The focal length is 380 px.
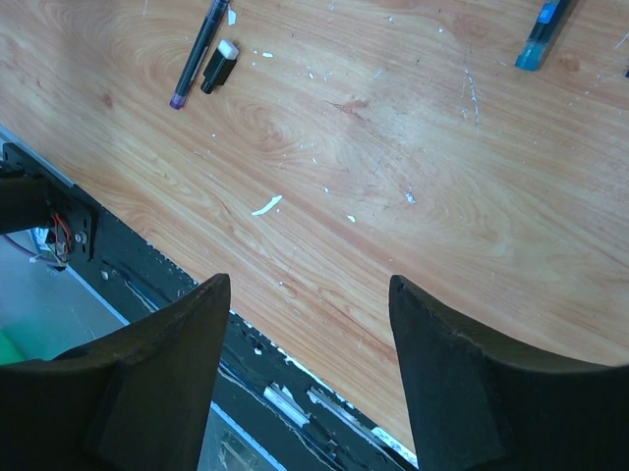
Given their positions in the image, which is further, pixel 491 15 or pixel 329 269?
pixel 329 269

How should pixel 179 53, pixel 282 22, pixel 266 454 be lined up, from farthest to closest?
pixel 266 454
pixel 179 53
pixel 282 22

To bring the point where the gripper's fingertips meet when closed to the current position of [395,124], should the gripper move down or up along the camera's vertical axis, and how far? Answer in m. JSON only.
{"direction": "up", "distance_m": 0.084}

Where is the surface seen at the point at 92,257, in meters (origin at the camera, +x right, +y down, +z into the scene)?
(-0.262, 0.029, 0.454)

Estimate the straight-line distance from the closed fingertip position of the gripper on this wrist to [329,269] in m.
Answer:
0.129

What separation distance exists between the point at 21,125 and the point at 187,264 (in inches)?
12.43

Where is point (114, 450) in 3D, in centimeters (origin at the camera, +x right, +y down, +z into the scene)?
(-3.4, 3.8, 6.6)

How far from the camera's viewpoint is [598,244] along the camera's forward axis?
187 millimetres

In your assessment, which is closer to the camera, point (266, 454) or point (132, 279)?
point (266, 454)

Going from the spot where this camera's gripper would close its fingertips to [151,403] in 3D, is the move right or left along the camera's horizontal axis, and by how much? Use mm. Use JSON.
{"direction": "left", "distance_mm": 26}

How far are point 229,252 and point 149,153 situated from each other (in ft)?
0.404

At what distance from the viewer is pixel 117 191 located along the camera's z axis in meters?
0.395

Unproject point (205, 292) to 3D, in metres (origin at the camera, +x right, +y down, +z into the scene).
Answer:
(-0.033, 0.019, 0.119)

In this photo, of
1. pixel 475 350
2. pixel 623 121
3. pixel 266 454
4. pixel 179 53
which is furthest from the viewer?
pixel 266 454

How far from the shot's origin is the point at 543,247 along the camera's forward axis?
20.0cm

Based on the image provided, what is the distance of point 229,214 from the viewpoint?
0.316 meters

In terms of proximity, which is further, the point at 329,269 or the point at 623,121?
the point at 329,269

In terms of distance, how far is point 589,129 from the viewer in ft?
0.581

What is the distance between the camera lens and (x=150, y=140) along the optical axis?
0.347 m

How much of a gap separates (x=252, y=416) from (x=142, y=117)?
29.9 centimetres

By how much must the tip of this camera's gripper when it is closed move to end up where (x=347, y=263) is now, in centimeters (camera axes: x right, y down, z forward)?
(3.1, 0.2, 11.8)

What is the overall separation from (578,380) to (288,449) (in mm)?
357

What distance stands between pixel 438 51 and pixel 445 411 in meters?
0.184

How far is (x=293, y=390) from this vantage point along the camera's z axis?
0.328 metres

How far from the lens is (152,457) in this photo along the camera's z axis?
3.09 inches

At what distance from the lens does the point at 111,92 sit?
0.360 meters
